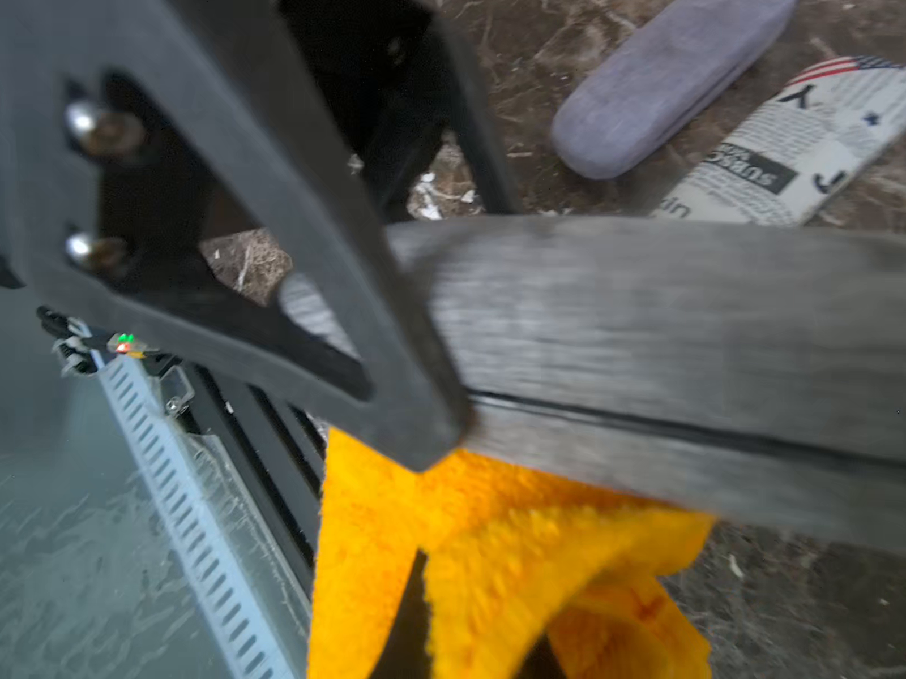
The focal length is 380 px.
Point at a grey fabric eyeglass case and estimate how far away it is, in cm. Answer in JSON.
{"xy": [700, 43], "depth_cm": 22.4}
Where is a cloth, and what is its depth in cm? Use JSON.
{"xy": [549, 553], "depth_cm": 6.7}
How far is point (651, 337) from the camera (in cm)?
5.1
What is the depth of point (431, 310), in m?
0.062
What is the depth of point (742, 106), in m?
0.248
